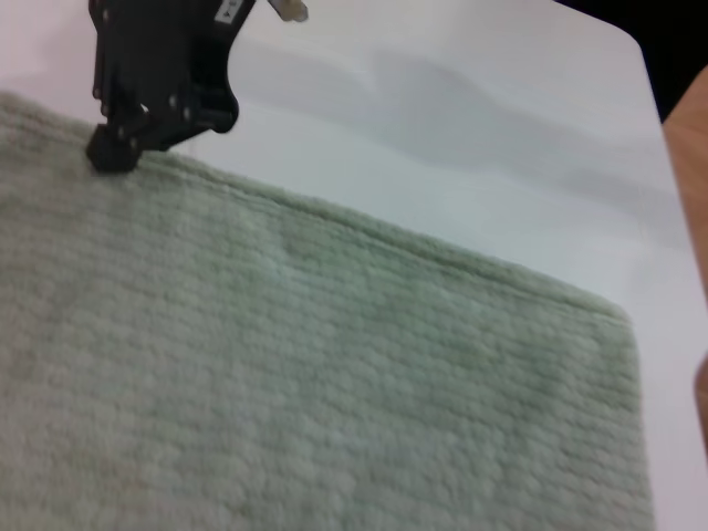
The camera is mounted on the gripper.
The surface at (388, 90) vs the towel at pixel (311, 377), which is nearer the lens?
the towel at pixel (311, 377)
From the camera, how far is the surface at (372, 291), in millimeters?
320 mm
What's the camera's distance to the surface at (334, 405), in millimeters?
275 mm
Next: depth of the surface at (270, 60) minus depth of the surface at (152, 344). In millimeters, please.
154 mm
the depth at the surface at (457, 298), in millimeters?
332 mm
What's the depth of the surface at (297, 332) in this frame, in millimeters?
292 mm
